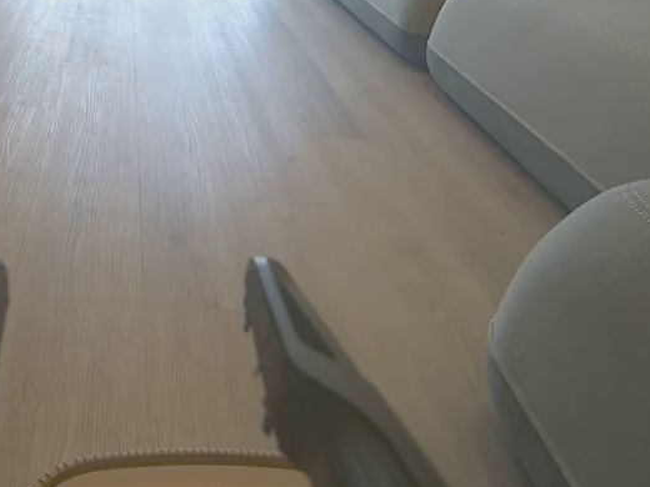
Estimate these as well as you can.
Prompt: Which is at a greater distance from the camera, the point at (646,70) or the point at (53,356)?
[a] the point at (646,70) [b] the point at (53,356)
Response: a

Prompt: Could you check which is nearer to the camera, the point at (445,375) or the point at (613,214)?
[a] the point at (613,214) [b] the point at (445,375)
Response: a

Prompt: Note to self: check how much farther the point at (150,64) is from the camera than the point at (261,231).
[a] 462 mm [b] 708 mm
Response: a

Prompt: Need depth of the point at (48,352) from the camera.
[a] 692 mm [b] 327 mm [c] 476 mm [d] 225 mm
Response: a

